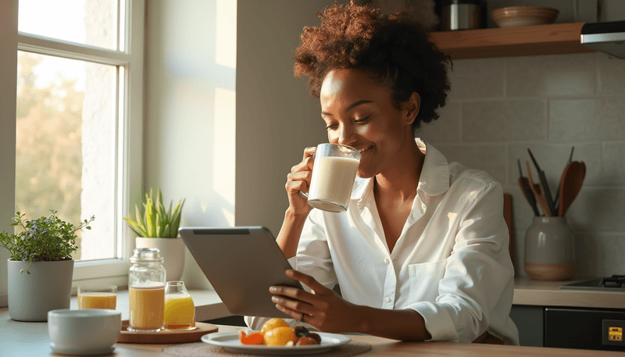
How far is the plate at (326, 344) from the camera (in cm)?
125.0
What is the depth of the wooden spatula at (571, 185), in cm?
285.4
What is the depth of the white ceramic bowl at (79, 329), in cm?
124.5
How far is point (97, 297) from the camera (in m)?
1.460
